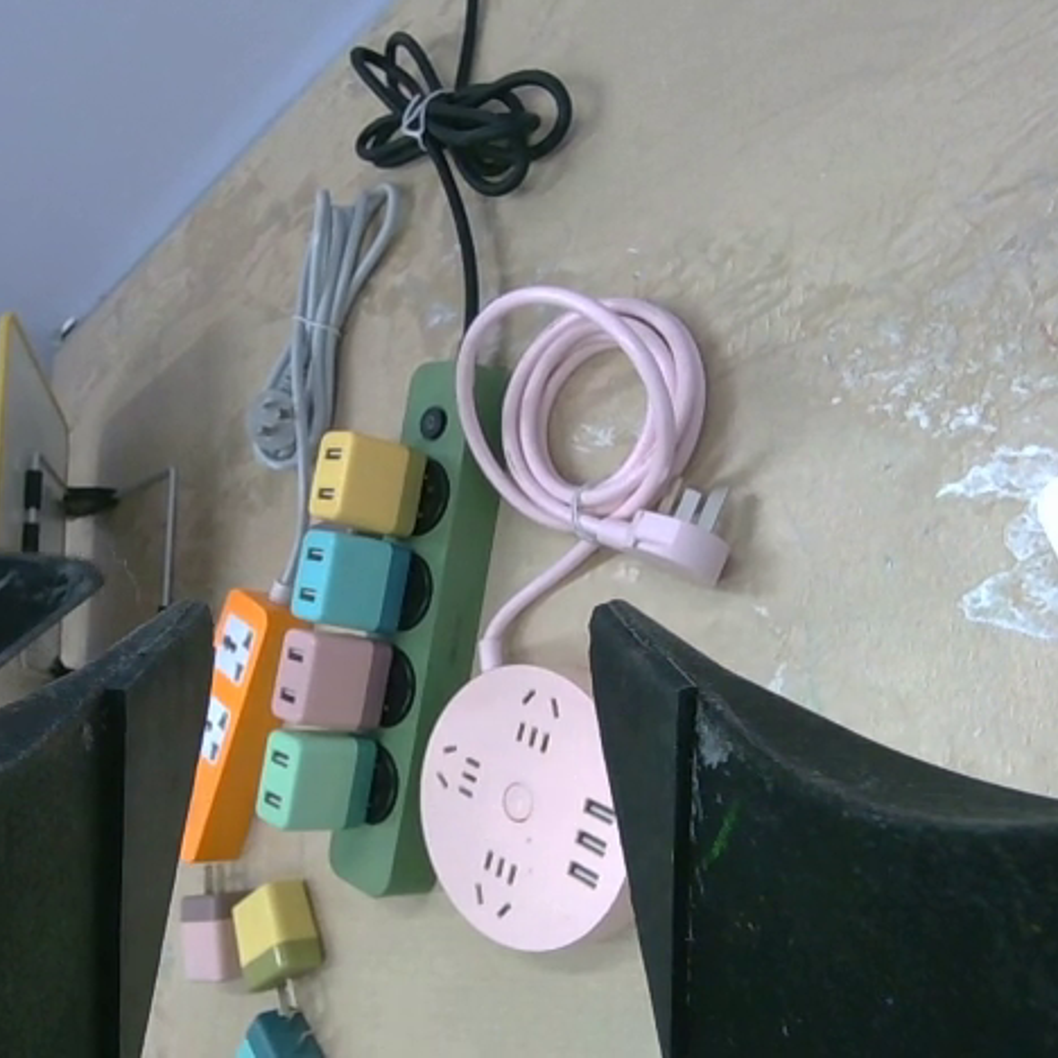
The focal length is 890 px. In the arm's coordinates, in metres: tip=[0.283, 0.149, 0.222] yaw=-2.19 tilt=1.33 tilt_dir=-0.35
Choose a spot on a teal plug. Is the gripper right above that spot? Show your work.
Teal plug: at (351, 584)
Where the gripper would land: (890, 711)
Offset right in the picture ≈ -0.187 m
Offset up in the picture ≈ 0.067 m
Picture right, in the arm's axes = (cos(yaw), sin(yaw)) = (cos(-2.19), sin(-2.19)) = (-0.580, -0.814)
Picture up, in the arm's axes = (-sin(yaw), cos(yaw)) = (0.814, -0.580)
Move = offset right × picture right + offset up × picture up = -0.187 × (-0.580, -0.814) + 0.067 × (0.814, -0.580) = (0.163, 0.113) m
Target = tip + move = (0.283, 0.149) + (0.163, 0.113) = (0.446, 0.262) m
Length of the move = √(0.163² + 0.113²) = 0.198 m
Lined up (within 0.02 m)? 0.198 ≥ 0.02, so no
